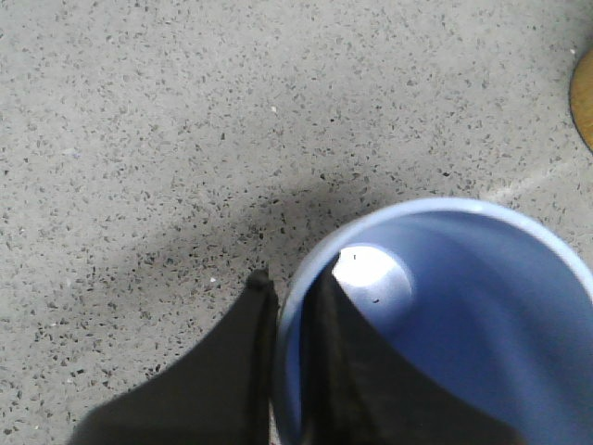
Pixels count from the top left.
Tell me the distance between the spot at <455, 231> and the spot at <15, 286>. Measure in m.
0.192 metres.
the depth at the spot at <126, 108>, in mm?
227 millimetres.
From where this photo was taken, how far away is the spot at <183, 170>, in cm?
22.2 centimetres.
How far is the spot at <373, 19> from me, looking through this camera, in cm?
24.1 centimetres.
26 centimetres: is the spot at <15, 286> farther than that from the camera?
No.
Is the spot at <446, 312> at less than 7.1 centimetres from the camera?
No.
